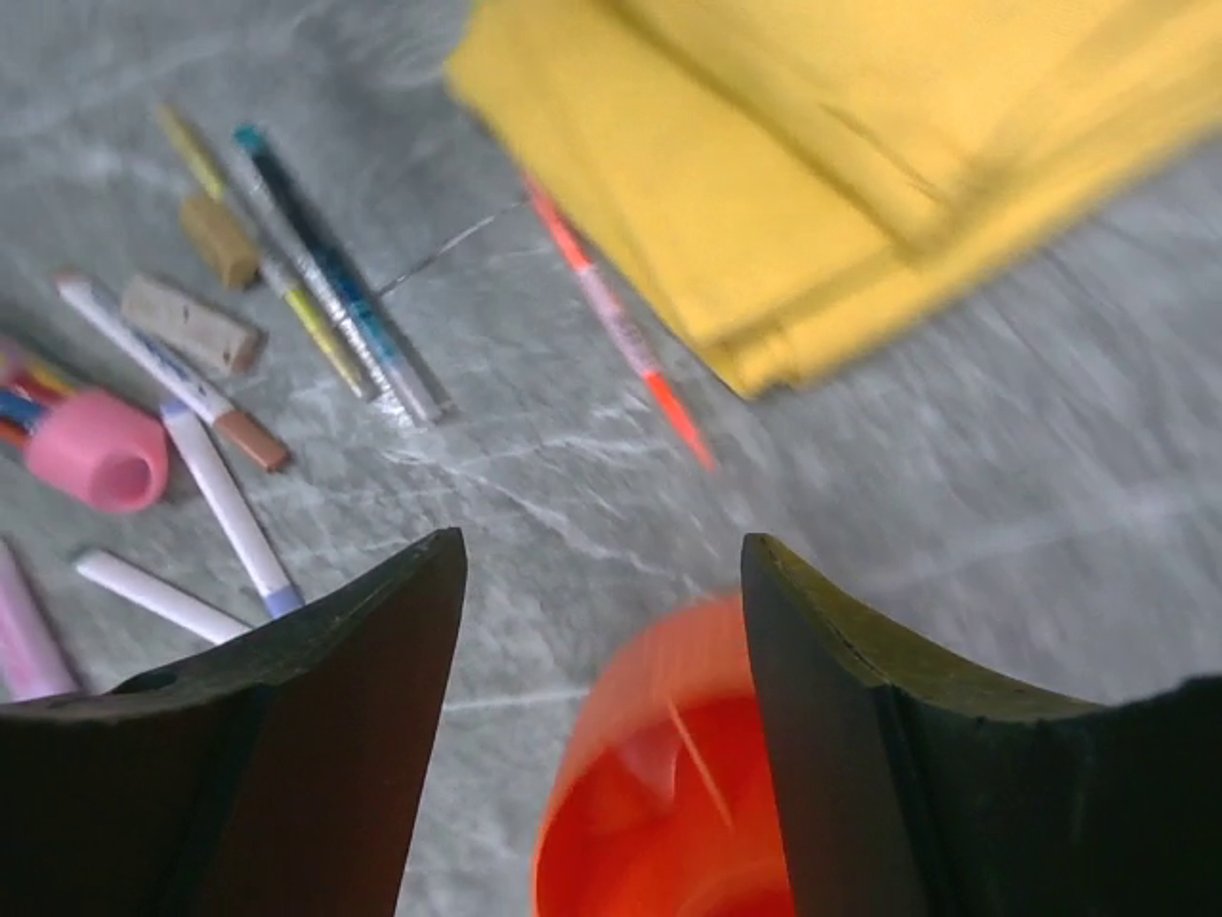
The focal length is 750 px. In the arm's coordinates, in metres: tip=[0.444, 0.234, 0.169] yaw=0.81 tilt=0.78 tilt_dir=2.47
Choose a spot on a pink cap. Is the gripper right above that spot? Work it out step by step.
Pink cap: at (100, 449)
Spot straight below the gripper: (649, 460)
Error right in the image ≈ -0.211 m
Error up in the image ≈ 0.004 m
Image right, in the arm's axes = (cos(yaw), sin(yaw)) = (cos(0.81), sin(0.81)) = (0.689, 0.724)
Image up, in the arm's axes = (-sin(yaw), cos(yaw)) = (-0.724, 0.689)
Move = error right · image right + error up · image up = -0.211 · (0.689, 0.724) + 0.004 · (-0.724, 0.689) = (-0.148, -0.150) m
Target = tip + move = (0.444, 0.234) + (-0.148, -0.150) = (0.296, 0.084) m
Distance to move = √((-0.148)² + (-0.150)²) = 0.211 m
Lined up (within 0.02 m)? 0.211 ≥ 0.02, so no
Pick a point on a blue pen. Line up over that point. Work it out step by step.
Blue pen: at (401, 373)
Spot straight below the gripper: (649, 460)
Error right in the image ≈ -0.100 m
Error up in the image ≈ 0.034 m
Image right, in the arm's axes = (cos(yaw), sin(yaw)) = (cos(0.81), sin(0.81)) = (0.689, 0.724)
Image up, in the arm's axes = (-sin(yaw), cos(yaw)) = (-0.724, 0.689)
Move = error right · image right + error up · image up = -0.100 · (0.689, 0.724) + 0.034 · (-0.724, 0.689) = (-0.094, -0.049) m
Target = tip + move = (0.444, 0.234) + (-0.094, -0.049) = (0.350, 0.185) m
Distance to move = √((-0.094)² + (-0.049)²) = 0.106 m
Lined up before the move (within 0.02 m)? 0.106 ≥ 0.02, so no
